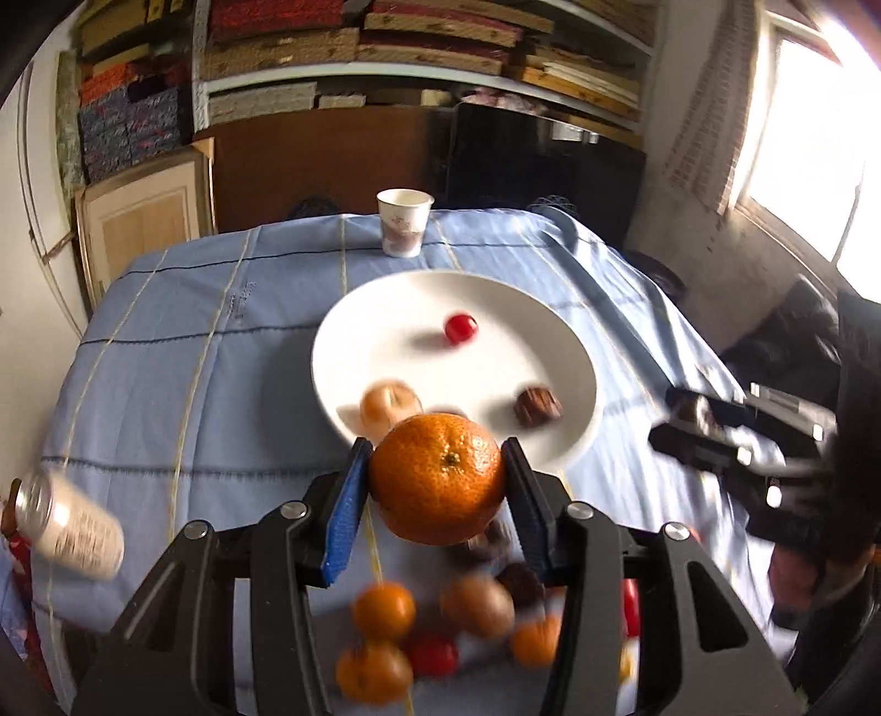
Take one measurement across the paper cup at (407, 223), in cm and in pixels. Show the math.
Real size ≈ 6.1 cm
Opposite edges: (380, 223), (427, 223)
Apparent size = 427 − 380 = 47 px
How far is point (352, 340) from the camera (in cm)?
30.3
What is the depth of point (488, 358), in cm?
32.8
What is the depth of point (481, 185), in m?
1.128
